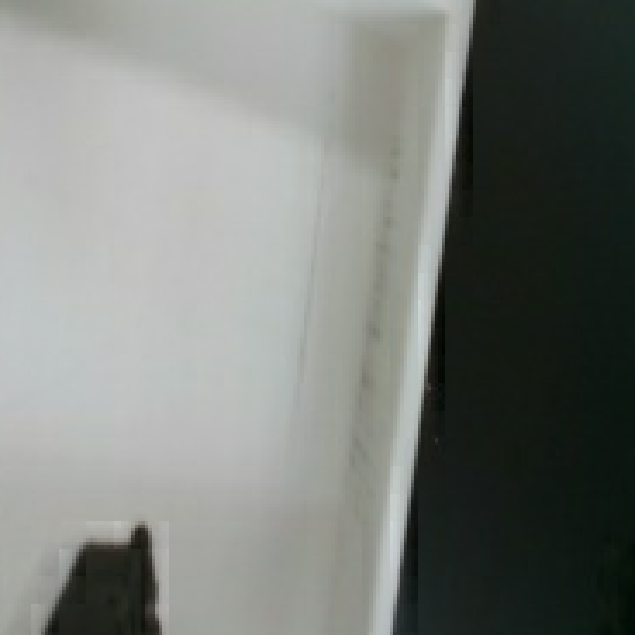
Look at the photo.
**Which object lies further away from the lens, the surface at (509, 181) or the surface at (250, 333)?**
the surface at (509, 181)

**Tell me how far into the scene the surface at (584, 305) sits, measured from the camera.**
roughly 24 centimeters

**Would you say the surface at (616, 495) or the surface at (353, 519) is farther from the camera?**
the surface at (616, 495)

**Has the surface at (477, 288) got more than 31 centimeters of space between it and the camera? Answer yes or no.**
no

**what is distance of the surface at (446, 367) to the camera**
roughly 23 centimeters

